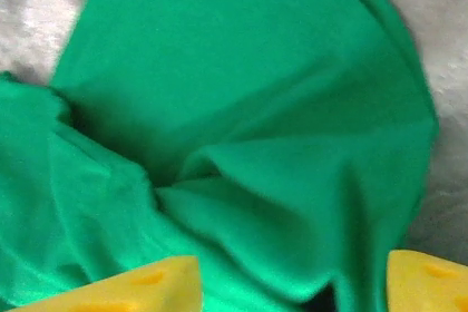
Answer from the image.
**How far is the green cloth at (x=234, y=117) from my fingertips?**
12.4 centimeters

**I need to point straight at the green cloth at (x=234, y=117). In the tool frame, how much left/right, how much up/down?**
left 2.7 centimeters, then down 2.1 centimeters

